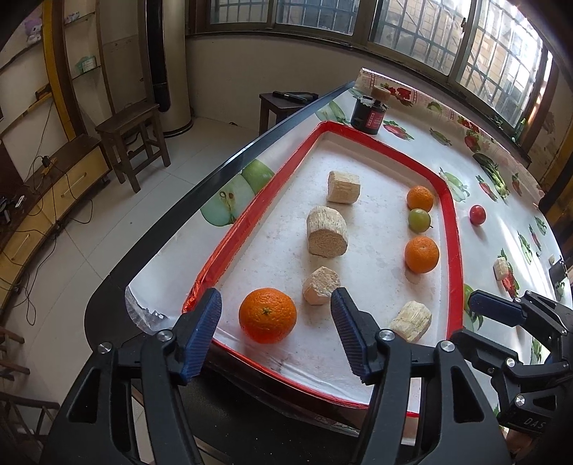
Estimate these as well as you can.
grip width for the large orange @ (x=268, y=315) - 3.5 cm.
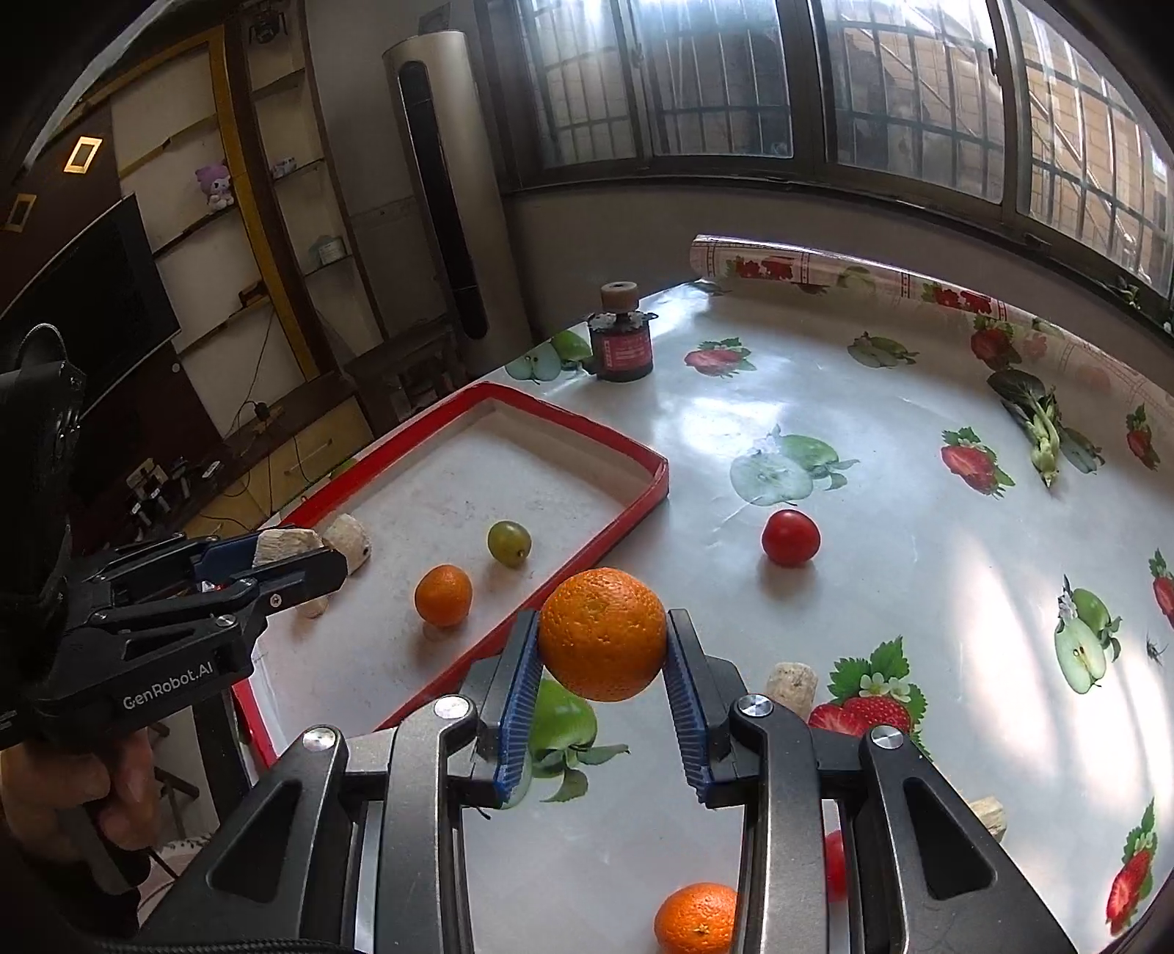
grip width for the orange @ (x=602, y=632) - 3.1 cm.
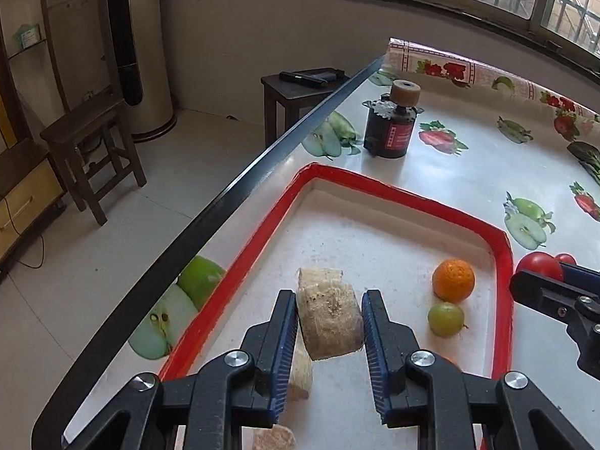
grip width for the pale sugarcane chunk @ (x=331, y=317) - 2.3 cm.
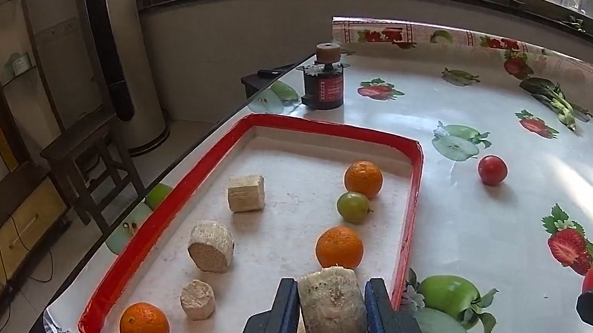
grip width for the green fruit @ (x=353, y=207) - 2.8 cm.
